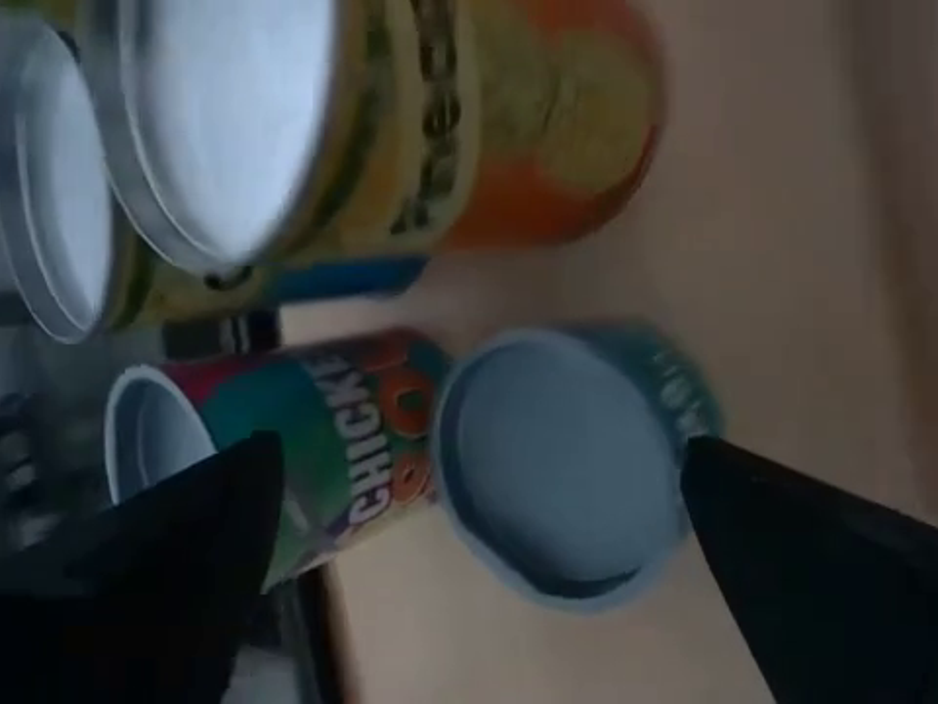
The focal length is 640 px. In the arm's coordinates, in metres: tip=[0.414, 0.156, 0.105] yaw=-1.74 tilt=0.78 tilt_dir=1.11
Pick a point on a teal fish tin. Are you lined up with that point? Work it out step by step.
Teal fish tin: at (575, 403)
Going straight down, the gripper lands at: (600, 431)
Offset right in the image ≈ -0.006 m
Offset up in the image ≈ 0.005 m
Image right, in the arm's axes = (cos(yaw), sin(yaw)) = (cos(-1.74), sin(-1.74)) = (-0.168, -0.986)
Image up, in the arm's axes = (-sin(yaw), cos(yaw)) = (0.986, -0.168)
Move = offset right × image right + offset up × image up = -0.006 × (-0.168, -0.986) + 0.005 × (0.986, -0.168) = (0.006, 0.005) m
Target = tip + move = (0.414, 0.156) + (0.006, 0.005) = (0.420, 0.161) m
Length of the move = √(0.006² + 0.005²) = 0.008 m
Lined up (within 0.02 m)? 0.008 < 0.02, so yes
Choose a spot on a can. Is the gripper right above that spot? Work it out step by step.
Can: at (335, 394)
Going straight down, the gripper lands at: (600, 431)
Offset right in the image ≈ -0.053 m
Offset up in the image ≈ 0.005 m
Image right, in the arm's axes = (cos(yaw), sin(yaw)) = (cos(-1.74), sin(-1.74)) = (-0.168, -0.986)
Image up, in the arm's axes = (-sin(yaw), cos(yaw)) = (0.986, -0.168)
Move = offset right × image right + offset up × image up = -0.053 × (-0.168, -0.986) + 0.005 × (0.986, -0.168) = (0.014, 0.051) m
Target = tip + move = (0.414, 0.156) + (0.014, 0.051) = (0.428, 0.207) m
Length of the move = √(0.014² + 0.051²) = 0.053 m
Lined up (within 0.02 m)? 0.053 ≥ 0.02, so no
